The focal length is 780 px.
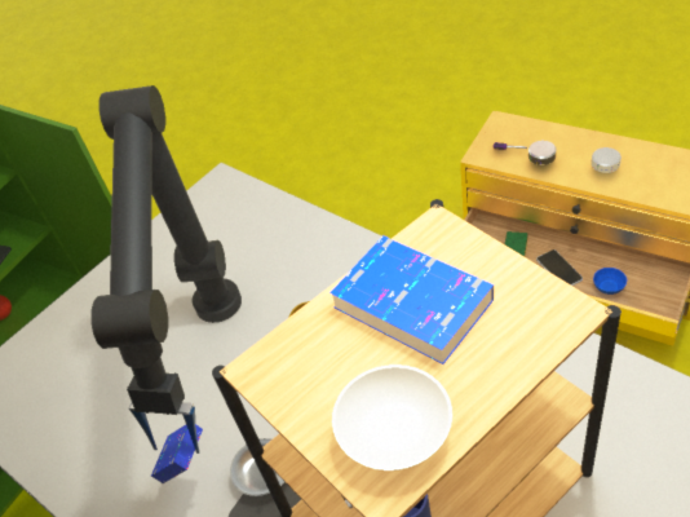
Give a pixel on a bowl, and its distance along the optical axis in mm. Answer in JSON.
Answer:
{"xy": [392, 418], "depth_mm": 916}

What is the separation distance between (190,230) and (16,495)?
4.612 ft

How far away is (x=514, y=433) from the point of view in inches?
43.87

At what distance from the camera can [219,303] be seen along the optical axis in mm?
1622

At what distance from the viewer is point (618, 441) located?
51.85 inches

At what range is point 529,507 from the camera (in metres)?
1.253

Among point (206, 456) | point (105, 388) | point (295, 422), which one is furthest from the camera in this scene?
point (105, 388)

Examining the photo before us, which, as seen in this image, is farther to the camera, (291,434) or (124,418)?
(124,418)

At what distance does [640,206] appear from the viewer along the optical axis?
2.231 m

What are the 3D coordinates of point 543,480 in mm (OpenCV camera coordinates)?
(329, 368, 1281)

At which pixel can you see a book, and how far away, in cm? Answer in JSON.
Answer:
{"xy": [414, 297], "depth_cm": 99.9}

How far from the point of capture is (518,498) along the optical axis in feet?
4.155

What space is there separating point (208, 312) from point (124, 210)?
0.489 metres

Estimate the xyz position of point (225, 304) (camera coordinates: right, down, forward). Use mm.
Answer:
(-248, 95, 1621)

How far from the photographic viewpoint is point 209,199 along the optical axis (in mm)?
1909

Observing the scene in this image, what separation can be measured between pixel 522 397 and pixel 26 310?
1.811 metres

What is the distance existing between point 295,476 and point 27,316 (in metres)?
1.462

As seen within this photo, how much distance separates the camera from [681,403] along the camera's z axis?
4.417 feet

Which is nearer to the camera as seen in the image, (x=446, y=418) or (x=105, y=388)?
(x=446, y=418)

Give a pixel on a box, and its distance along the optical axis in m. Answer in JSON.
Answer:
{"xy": [175, 455], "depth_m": 1.254}
